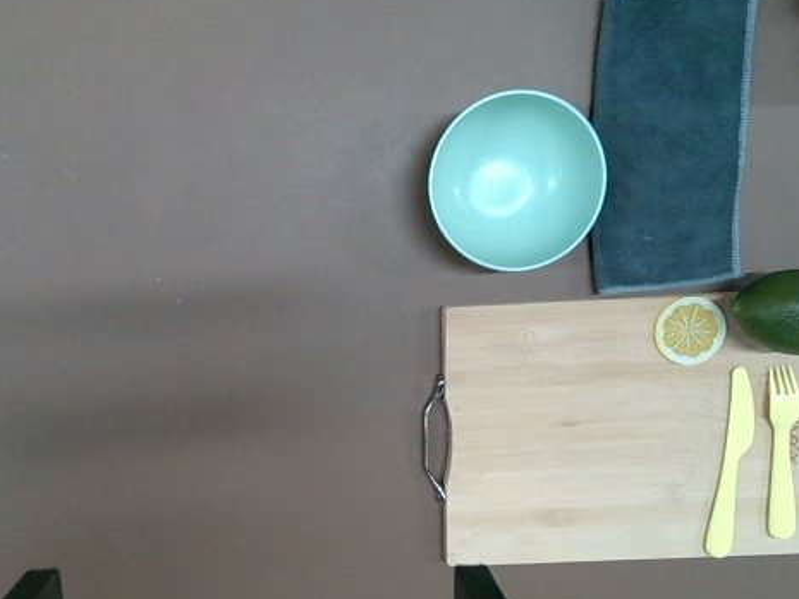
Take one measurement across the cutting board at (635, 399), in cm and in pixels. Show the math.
Physical span: about 23.7 cm
Endpoints: (632, 298), (642, 559)
Apparent span = sqrt((642 - 632)^2 + (559 - 298)^2) = 261 px
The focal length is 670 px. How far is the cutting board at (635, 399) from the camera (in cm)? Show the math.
Depth = focal length * physical span / apparent span = 670 * 23.7 / 261 = 60.8 cm
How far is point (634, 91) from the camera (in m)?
0.53
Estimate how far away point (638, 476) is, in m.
0.58
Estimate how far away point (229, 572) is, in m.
0.61
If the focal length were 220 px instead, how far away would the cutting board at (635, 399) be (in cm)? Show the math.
Depth = focal length * physical span / apparent span = 220 * 23.7 / 261 = 20.0 cm
